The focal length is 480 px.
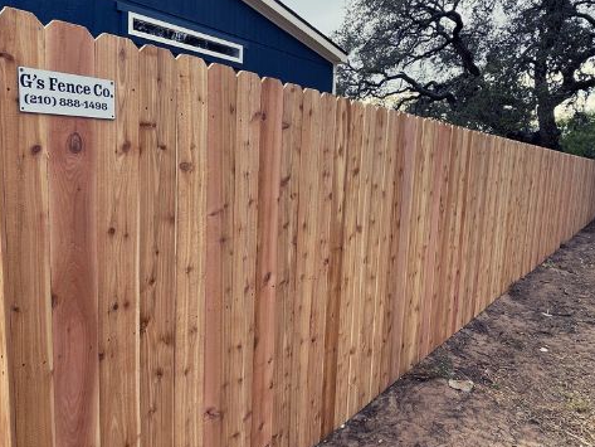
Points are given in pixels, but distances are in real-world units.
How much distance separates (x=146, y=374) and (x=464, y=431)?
82.4 inches

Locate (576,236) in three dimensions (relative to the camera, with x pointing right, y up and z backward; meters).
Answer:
(5.93, -0.26, -10.32)

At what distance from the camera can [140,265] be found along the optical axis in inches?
59.1

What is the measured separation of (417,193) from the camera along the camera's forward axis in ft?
10.7

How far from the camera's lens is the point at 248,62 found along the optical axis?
7454mm

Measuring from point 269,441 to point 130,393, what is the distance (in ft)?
3.07

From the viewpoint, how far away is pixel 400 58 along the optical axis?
17732 mm

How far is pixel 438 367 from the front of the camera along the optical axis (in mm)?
3646

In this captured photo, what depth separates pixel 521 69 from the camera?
15.1 meters

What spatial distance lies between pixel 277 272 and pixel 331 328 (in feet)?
2.01

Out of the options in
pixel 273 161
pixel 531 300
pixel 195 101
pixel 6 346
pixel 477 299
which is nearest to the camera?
pixel 6 346

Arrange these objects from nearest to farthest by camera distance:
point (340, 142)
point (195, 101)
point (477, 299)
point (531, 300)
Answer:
point (195, 101)
point (340, 142)
point (477, 299)
point (531, 300)

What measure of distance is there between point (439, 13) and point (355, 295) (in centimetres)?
1690

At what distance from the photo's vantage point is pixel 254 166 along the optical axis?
1.91 metres

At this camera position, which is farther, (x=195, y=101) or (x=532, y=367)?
(x=532, y=367)

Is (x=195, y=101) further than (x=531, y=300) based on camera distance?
No

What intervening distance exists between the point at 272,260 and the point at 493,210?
336 centimetres

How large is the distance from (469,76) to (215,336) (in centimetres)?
1749

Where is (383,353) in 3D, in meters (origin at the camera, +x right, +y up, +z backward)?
(0.55, -0.83, -3.12)

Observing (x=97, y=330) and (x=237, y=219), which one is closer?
(x=97, y=330)

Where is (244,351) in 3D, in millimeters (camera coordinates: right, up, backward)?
(-217, -526, -1990)

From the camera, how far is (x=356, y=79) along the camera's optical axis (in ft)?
60.9

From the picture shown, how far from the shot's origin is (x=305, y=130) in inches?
84.8
